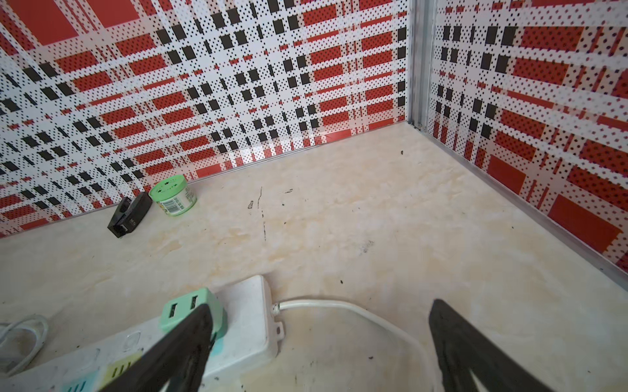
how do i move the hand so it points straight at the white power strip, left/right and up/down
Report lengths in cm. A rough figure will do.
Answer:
left 23 cm, down 16 cm
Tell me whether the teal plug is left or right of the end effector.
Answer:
left
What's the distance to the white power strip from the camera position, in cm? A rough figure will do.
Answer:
about 22 cm
